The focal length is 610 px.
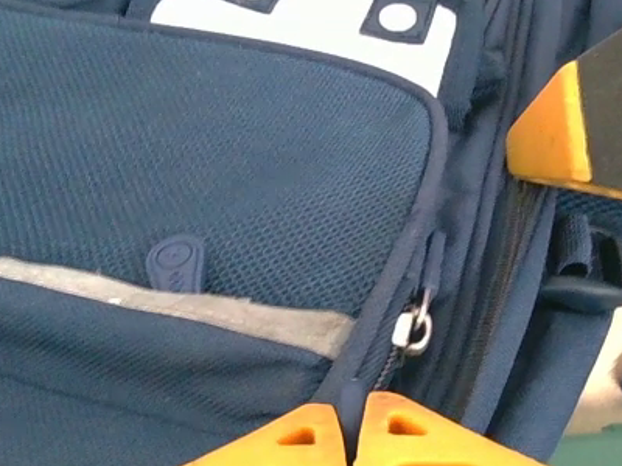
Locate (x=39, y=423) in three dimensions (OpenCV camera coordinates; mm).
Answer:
(-67, 47, 156)

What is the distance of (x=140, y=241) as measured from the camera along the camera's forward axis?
165 millimetres

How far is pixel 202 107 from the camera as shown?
189mm

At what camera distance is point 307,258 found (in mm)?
159

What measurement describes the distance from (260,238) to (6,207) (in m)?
0.074

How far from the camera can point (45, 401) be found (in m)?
0.159

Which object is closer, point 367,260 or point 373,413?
point 373,413

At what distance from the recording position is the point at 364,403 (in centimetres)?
9.0

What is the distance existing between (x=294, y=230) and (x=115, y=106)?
0.076 metres

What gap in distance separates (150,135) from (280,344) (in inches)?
3.05

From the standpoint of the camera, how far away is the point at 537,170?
180 millimetres

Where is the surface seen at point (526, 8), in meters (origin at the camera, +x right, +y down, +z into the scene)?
(0.091, -0.095, 0.248)

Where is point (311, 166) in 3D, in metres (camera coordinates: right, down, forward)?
(0.000, -0.019, 0.173)

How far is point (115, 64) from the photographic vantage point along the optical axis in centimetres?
20.1

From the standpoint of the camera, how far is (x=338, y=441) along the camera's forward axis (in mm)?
78

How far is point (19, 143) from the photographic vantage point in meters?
0.186

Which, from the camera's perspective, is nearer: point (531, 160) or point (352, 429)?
point (352, 429)

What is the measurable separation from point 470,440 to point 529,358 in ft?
0.445
